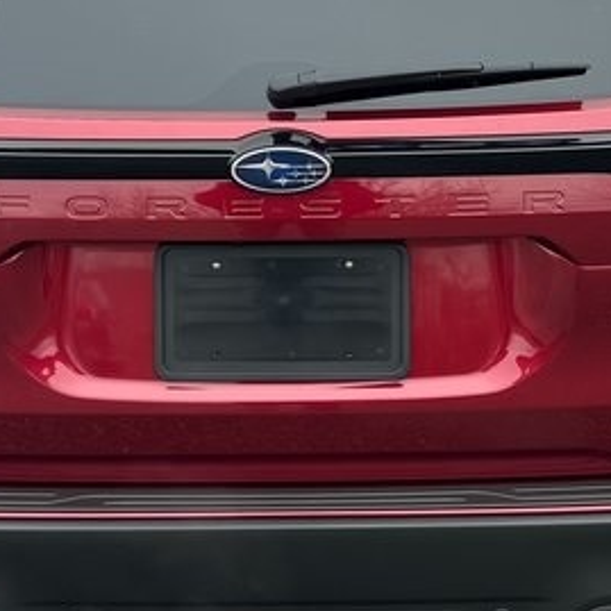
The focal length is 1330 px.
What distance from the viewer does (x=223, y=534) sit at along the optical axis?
1995 mm

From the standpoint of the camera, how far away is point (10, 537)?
2002 millimetres

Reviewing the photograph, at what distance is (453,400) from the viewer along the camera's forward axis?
6.41 ft

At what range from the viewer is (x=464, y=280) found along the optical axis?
6.30ft

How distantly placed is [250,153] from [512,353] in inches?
18.9

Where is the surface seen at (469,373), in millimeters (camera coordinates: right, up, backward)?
(237, -97, -1955)

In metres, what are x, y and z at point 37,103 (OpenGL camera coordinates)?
(-0.39, 0.29, -1.90)

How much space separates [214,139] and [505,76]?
0.43 meters

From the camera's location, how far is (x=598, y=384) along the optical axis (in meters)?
1.96

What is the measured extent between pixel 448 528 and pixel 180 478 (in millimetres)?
400

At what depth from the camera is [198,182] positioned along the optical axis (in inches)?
72.8

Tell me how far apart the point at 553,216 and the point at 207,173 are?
0.49 metres

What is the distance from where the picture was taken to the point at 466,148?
1851 millimetres

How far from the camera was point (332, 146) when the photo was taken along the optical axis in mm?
1846

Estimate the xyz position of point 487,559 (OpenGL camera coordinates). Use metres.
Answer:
(0.27, -0.37, -2.01)

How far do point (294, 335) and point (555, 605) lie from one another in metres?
0.57

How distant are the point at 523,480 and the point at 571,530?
0.10m

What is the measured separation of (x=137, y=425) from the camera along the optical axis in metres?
1.96
